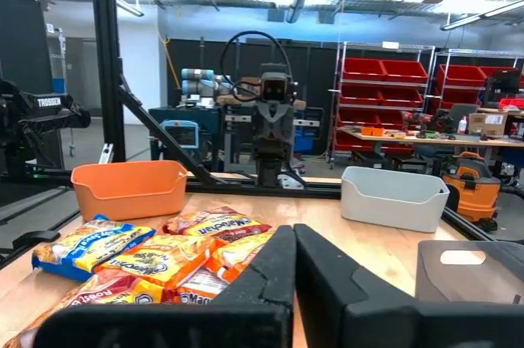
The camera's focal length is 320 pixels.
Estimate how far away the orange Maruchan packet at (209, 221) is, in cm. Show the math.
True span ≈ 15.7 cm
Endpoints: (176, 217), (267, 229)
Apparent span = √((267 - 176)² + (229 - 217)²) = 92 px
Depth = focal length × true span / apparent span = 320 × 15.7 / 92 = 54.6 cm
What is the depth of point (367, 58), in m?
4.484
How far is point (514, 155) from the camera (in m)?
3.336
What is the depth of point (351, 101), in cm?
439.3
